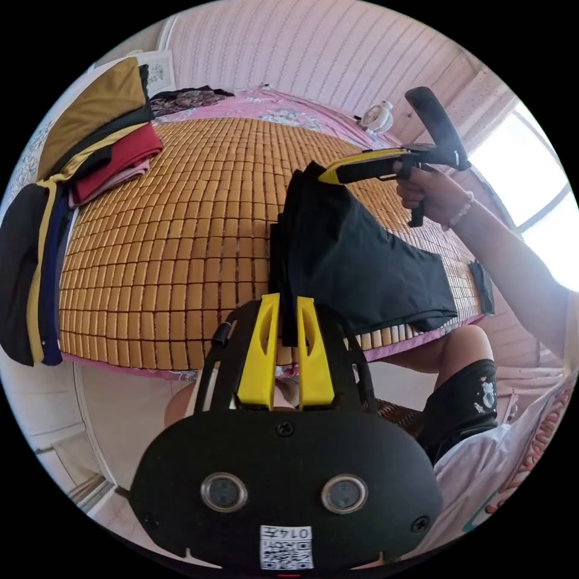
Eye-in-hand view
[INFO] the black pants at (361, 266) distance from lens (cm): 34.0
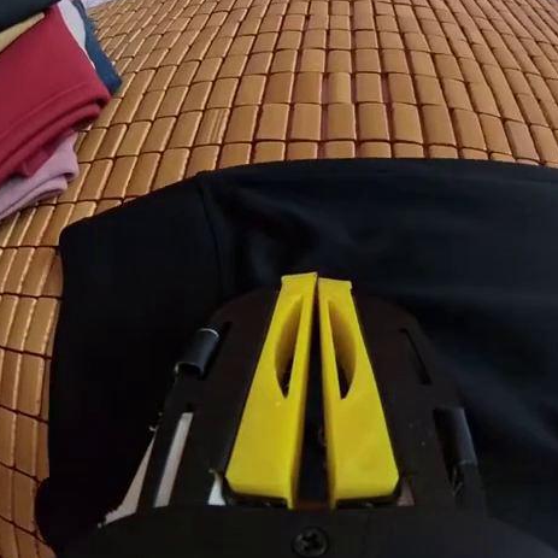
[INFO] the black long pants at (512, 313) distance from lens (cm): 17.7
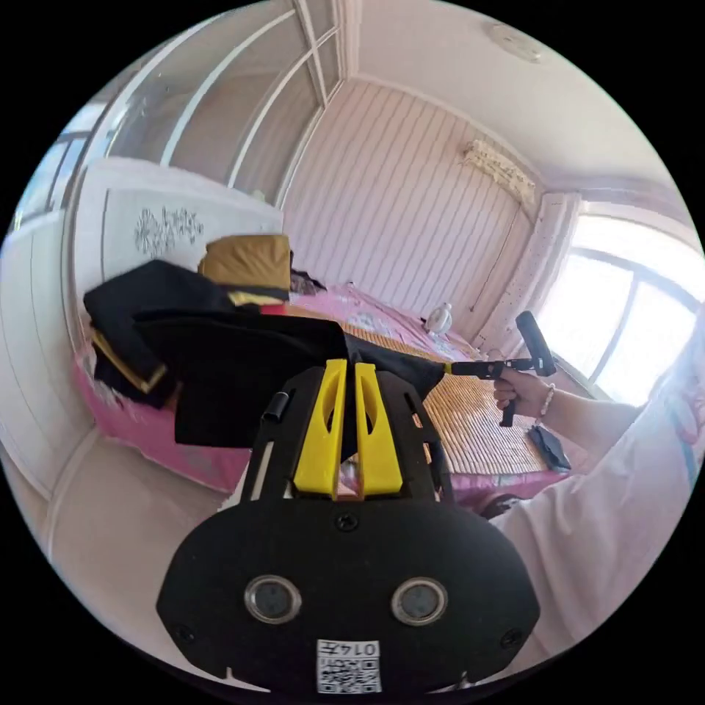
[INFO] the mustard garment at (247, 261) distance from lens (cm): 63.0
